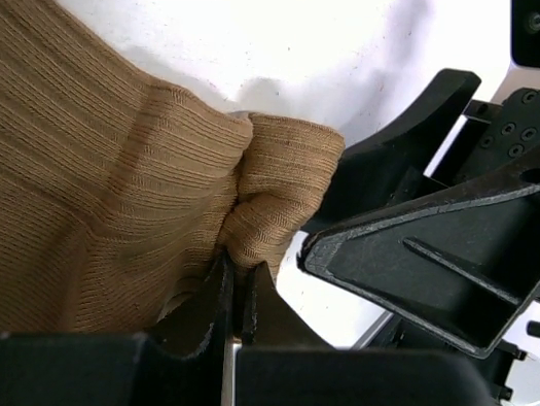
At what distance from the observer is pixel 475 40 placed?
0.400 metres

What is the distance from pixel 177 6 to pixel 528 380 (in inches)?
19.77

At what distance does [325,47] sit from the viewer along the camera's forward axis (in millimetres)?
180

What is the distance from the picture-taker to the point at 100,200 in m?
0.104

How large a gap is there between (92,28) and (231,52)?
0.164 ft

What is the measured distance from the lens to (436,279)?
14.5 centimetres

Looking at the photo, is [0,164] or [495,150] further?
[495,150]

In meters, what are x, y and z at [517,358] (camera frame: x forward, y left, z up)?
(0.441, -0.275, -0.171)

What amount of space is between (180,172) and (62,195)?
0.032 m

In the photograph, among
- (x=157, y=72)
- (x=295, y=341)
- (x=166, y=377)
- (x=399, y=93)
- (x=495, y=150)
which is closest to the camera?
(x=166, y=377)

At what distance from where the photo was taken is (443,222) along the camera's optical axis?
136mm

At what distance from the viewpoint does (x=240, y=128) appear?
0.437 feet

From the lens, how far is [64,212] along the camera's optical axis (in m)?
0.098

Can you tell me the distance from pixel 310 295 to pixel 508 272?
137 millimetres

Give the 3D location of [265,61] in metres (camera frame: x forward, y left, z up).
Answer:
(0.149, 0.002, 0.052)

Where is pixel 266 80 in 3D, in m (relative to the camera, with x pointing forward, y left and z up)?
(0.153, 0.001, 0.046)

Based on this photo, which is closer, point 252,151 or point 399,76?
point 252,151

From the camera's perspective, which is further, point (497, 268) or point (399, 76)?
point (399, 76)

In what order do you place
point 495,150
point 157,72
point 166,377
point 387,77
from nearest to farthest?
point 166,377, point 157,72, point 495,150, point 387,77

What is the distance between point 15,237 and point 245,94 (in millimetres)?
88

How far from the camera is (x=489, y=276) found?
149 millimetres

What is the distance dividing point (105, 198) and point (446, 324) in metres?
0.126

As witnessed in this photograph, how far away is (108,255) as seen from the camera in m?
0.108
